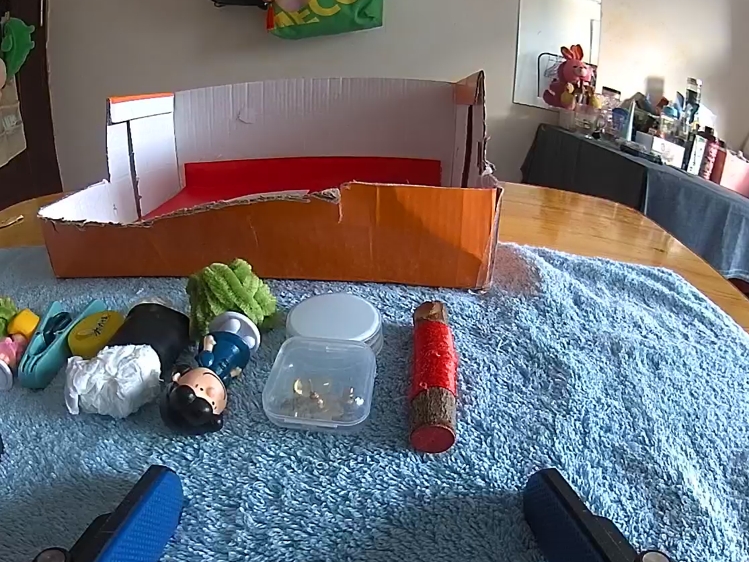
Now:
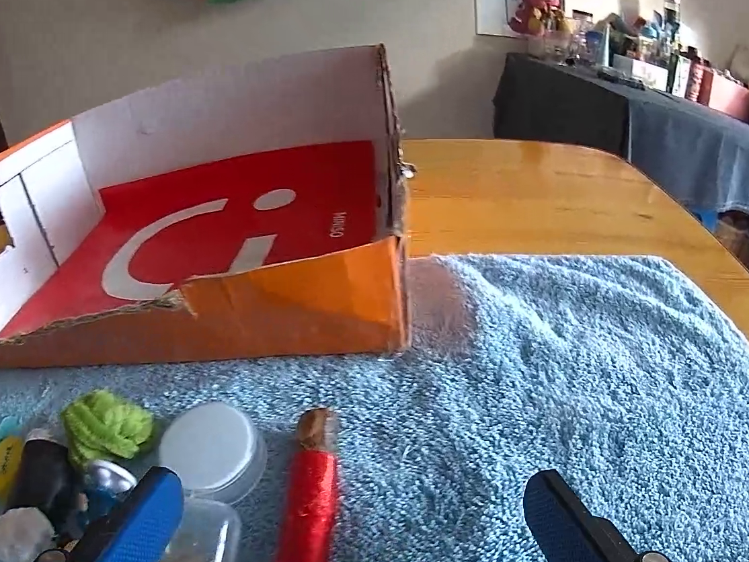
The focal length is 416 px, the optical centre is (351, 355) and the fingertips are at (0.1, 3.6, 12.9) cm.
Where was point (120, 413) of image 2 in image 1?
[256, 282]
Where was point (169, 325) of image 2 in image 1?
[307, 227]
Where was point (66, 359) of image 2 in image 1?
[170, 264]
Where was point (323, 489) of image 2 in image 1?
[448, 345]
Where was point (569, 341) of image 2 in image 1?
[607, 302]
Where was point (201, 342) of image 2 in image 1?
[314, 262]
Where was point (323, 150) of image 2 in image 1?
[397, 162]
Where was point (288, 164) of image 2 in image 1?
[365, 169]
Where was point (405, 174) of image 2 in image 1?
[488, 169]
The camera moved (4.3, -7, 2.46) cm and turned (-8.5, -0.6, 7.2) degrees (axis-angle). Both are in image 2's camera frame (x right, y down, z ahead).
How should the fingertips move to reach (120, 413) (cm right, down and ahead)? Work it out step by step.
Same point in image 1: (256, 282)
Lens distortion: large, but it mostly cancels out here
Corrected for the turn = (256, 282) rotated by (8.5, 0.6, -7.2) degrees = (245, 230)
Disparity in y = 230 - 413 = -183 px
Pixels from centre = 230 - 355 = -125 px
Depth = (focal length × move down - pixels from centre × move ahead) / disparity = (416 × (-7) - (-125) × 2.46) / (-183) = (-2912 - (-307.5)) / (-183) = -2604.5 / (-183) = 14.2 cm
Right of the camera ≈ -8.9 cm
Down from the camera ≈ 2.2 cm
Offset = (right, down, depth) - fingertips = (-8.9, 2.2, 14.2) - (0.1, 3.6, 12.9) = (-9.0, -1.4, 1.3) cm
Between the fingers? no
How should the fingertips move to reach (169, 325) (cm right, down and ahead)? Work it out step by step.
Same point in image 1: (307, 227)
Lens distortion: small
Corrected for the turn = (307, 227) rotated by (8.5, 0.6, -7.2) degrees = (288, 163)
Disparity in y = 163 - 325 = -162 px
Pixels from centre = 163 - 355 = -192 px
Depth = (focal length × move down - pixels from centre × move ahead) / disparity = (416 × (-7) - (-192) × 2.46) / (-162) = (-2912 - (-472.32)) / (-162) = -2439.68 / (-162) = 15.1 cm
Right of the camera ≈ -7.1 cm
Down from the camera ≈ -1.1 cm
Offset = (right, down, depth) - fingertips = (-7.1, -1.1, 15.1) - (0.1, 3.6, 12.9) = (-7.2, -4.7, 2.2) cm
Between the fingers? no
